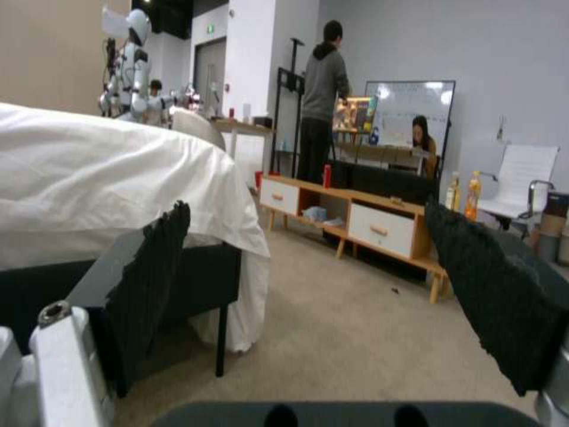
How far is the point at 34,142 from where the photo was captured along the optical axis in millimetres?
501

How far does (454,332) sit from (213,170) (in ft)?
4.199

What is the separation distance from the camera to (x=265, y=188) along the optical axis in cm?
252.9

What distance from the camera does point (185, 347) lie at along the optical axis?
978 mm

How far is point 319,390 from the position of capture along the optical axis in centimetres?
89.0

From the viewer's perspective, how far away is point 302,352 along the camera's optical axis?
1052 millimetres

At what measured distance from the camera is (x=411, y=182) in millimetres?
1953

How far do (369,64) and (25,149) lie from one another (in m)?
5.138

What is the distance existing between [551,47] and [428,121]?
4.595ft

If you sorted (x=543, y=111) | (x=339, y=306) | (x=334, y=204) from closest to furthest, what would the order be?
(x=339, y=306) → (x=334, y=204) → (x=543, y=111)

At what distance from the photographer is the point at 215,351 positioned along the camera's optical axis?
3.220 ft

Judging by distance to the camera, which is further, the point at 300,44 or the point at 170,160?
the point at 300,44

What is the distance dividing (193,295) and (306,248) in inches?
59.49

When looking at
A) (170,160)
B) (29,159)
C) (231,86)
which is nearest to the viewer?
(29,159)

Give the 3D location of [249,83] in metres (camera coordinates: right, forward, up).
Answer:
(-0.545, 4.411, 1.488)

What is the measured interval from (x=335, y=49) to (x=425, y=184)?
1.583 metres

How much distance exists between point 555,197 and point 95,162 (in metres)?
4.144

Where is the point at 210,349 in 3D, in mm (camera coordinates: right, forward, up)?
(-258, 990, -356)

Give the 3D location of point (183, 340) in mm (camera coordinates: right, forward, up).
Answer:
(-362, 1014, -342)

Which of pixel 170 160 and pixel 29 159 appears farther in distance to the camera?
pixel 170 160

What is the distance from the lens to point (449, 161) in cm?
416.9

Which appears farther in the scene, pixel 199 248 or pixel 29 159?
pixel 199 248

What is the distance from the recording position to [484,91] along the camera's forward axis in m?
3.866
